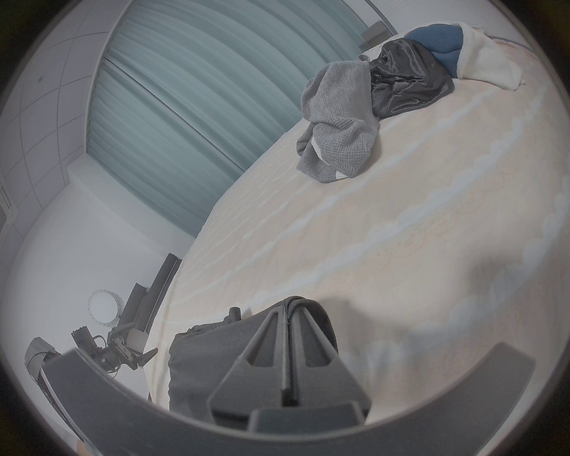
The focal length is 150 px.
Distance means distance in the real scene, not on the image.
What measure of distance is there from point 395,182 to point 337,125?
0.10 metres

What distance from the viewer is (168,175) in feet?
5.11

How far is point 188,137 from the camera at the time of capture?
124.7 centimetres

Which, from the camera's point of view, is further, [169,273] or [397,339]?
[169,273]

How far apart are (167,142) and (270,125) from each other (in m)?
1.14

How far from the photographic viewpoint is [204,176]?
61.22 inches

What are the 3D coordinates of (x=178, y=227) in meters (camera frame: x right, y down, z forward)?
(-1.752, -0.020, 2.233)

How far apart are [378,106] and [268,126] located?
1.24 metres

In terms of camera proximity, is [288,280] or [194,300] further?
[194,300]

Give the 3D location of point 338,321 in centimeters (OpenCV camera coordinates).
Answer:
(3.8, 6.5, 9.5)

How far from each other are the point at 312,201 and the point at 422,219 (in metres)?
0.14

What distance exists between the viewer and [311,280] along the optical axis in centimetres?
13.4

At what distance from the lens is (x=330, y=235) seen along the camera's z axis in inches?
5.86

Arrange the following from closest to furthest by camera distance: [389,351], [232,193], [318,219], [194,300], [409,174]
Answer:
[389,351] → [409,174] → [318,219] → [194,300] → [232,193]

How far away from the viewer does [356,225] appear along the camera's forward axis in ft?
0.43

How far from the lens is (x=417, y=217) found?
9.2 centimetres

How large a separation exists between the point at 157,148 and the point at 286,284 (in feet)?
6.83

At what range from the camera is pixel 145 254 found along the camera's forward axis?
1942 mm

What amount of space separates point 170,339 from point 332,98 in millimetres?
649

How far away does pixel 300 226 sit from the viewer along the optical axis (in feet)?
0.64

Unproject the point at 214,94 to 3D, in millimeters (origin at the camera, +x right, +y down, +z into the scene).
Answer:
(-592, -1135, 975)

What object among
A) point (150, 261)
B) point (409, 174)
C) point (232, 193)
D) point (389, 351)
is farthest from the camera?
point (150, 261)

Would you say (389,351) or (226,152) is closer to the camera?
(389,351)
